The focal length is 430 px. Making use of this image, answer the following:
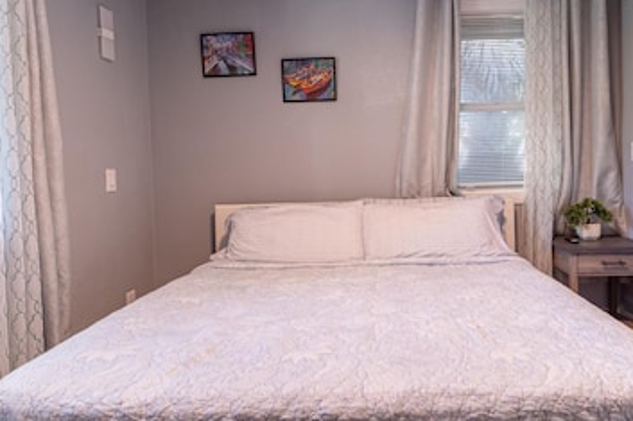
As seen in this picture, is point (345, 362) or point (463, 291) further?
point (463, 291)

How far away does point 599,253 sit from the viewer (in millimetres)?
2226

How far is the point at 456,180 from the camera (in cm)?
267

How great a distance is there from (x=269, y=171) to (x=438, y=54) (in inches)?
52.5

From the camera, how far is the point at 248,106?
290 cm

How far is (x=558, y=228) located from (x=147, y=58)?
2.91 m

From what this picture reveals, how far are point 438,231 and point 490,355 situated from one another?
3.94 feet

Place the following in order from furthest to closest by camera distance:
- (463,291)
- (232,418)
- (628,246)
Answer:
(628,246)
(463,291)
(232,418)

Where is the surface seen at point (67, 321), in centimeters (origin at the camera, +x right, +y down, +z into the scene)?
(-105, 47, 211)

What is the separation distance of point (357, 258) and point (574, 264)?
1.21 meters

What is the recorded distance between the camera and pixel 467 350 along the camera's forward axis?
3.75 feet

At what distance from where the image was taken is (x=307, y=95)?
2812mm

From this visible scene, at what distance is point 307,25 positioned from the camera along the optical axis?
276cm

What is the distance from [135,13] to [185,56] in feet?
1.25

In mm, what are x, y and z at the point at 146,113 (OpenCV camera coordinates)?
(-1072, -654, 2981)

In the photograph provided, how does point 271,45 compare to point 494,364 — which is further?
point 271,45

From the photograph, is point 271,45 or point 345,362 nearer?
point 345,362

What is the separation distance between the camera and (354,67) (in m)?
2.75

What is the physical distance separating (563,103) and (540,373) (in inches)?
81.0

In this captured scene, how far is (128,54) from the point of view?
2.80m

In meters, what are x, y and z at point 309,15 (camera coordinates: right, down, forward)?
(-0.02, -1.29, 2.76)

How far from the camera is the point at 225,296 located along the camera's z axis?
5.94 ft

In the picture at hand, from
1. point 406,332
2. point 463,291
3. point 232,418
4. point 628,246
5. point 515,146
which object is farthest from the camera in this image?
point 515,146
